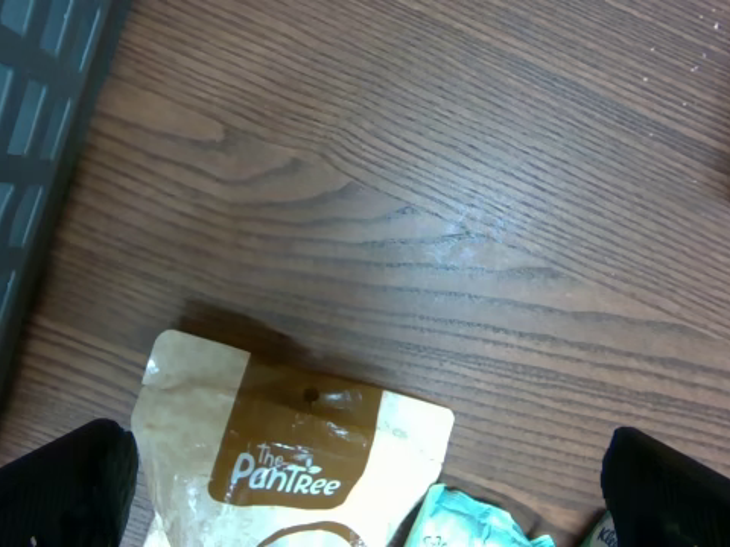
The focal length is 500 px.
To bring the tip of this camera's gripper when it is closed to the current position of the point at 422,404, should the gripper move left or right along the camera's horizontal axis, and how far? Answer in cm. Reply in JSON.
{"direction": "right", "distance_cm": 3.1}

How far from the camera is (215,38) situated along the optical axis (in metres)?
0.24

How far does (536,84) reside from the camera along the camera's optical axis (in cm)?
25.0

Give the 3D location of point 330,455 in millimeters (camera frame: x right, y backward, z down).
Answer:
(-16, -233, 86)

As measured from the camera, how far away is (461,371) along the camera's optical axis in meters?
0.26

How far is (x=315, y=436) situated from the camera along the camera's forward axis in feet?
0.76

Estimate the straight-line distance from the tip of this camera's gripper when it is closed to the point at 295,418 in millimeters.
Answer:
144

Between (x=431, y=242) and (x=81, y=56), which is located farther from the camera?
(x=431, y=242)

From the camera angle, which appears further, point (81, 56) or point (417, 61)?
point (417, 61)

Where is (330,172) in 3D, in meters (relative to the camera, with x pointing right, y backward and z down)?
(-0.017, -0.248, -0.051)

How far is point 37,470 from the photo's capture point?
0.236ft

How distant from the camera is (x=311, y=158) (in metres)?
0.25

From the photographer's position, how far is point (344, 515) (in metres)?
0.24

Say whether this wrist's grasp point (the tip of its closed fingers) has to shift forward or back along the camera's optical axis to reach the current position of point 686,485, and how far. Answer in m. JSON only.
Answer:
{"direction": "back", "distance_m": 0.023}

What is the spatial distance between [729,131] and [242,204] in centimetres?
25.7

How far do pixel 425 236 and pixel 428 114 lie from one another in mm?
61

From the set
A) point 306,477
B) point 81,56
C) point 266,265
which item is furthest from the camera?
point 266,265

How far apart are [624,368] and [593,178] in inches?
4.11

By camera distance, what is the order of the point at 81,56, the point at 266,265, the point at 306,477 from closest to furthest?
the point at 81,56
the point at 306,477
the point at 266,265

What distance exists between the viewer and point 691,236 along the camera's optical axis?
0.863ft

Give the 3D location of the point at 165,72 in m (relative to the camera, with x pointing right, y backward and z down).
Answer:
(-0.097, -0.238, -0.098)

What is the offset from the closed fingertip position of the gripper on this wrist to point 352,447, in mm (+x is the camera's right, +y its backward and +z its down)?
(-5, -141, 50)

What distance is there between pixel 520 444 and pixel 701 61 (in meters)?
0.22

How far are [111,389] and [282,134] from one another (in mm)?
156

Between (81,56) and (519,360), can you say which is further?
(519,360)

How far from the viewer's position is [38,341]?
247 mm

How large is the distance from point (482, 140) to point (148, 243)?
6.93 inches
